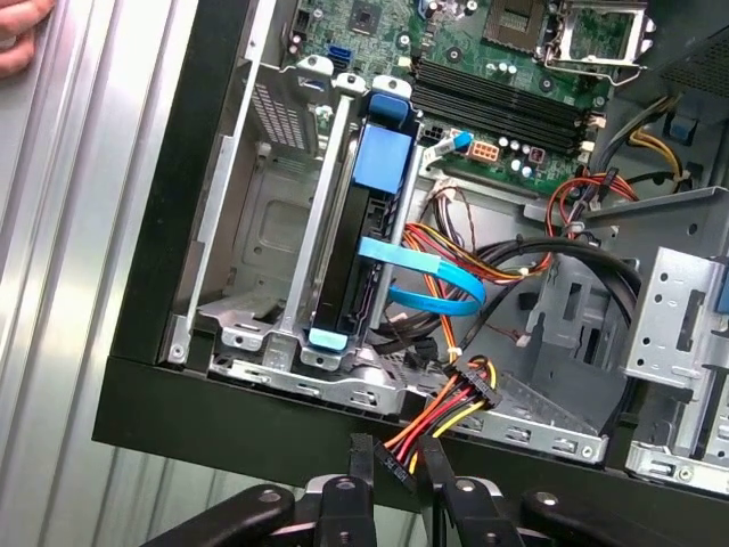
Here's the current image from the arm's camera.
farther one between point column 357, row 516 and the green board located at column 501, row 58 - the green board located at column 501, row 58
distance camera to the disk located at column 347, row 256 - 202 mm
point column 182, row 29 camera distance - 340 mm
